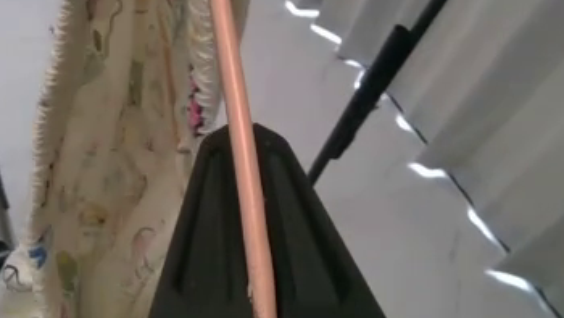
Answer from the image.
[request] How much more distant than the point at (15, 129) is the point at (279, 47)? Answer in feet. Leave out the unit.
[reply] 2.0
[request] What's farther from the viewpoint: the point at (382, 242) or the point at (269, 34)?
[reply] point at (269, 34)
[request] Does the camera see the point at (47, 16) at a greater distance than the point at (559, 139)? (Y/N)
[reply] Y
[request] In this photo, does the point at (31, 0) lie less than 2.9 feet from the point the shot was taken from? (Y/N)
[reply] N
[request] Estimate how far the point at (279, 47) lies from the point at (31, 0) in the physical scene. Answer in feet. Leave out the unit.
[reply] 2.9
